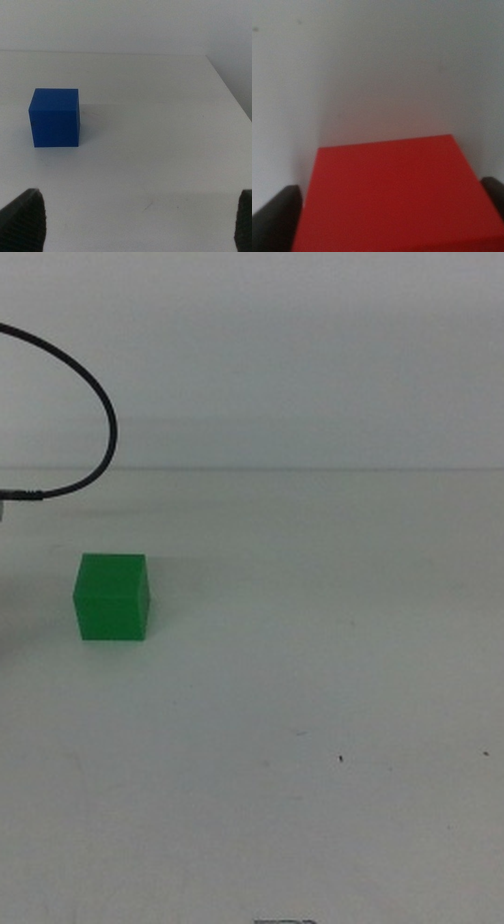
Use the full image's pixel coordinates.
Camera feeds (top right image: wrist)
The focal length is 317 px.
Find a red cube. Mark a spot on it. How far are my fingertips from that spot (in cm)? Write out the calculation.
Where the fingertips would meet: at (392, 208), depth ≈ 11.9 cm
Red cube: at (400, 196), depth ≈ 9.5 cm
Forward = object depth − fingertip depth = 9.5 − 11.9 = -2.4 cm
Right of the fingertips ≈ 0.1 cm
Down from the fingertips ≈ -1.0 cm
Straight-line distance = √(forward² + right² + down²) = √((-2.4)² + 0.1² + (-1.0)²) = 2.6 cm
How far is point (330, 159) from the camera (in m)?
0.117
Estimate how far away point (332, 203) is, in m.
0.093
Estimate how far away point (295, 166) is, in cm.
12.6
